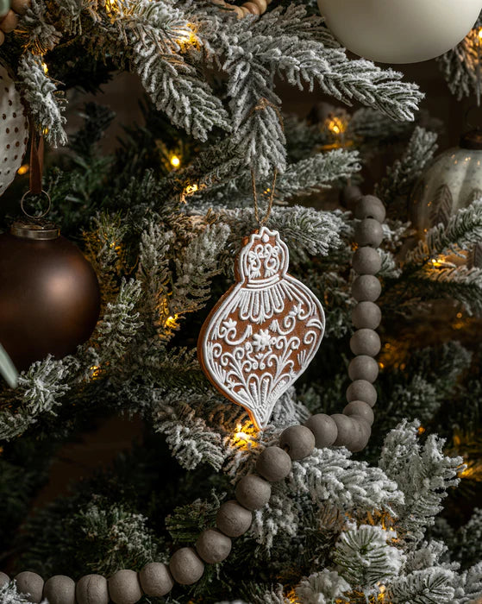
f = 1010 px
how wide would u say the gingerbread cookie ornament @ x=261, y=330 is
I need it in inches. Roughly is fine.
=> ~2 inches.
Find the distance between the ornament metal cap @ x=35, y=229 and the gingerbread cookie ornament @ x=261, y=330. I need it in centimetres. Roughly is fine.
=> ~12 centimetres.
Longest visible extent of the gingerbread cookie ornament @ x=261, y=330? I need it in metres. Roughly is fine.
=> ~0.10 metres.
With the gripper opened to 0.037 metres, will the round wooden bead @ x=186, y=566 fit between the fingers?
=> Yes.
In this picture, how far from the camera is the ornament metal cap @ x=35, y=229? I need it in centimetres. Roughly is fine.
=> ~50 centimetres.
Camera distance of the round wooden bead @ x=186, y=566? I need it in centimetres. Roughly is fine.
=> ~49 centimetres.
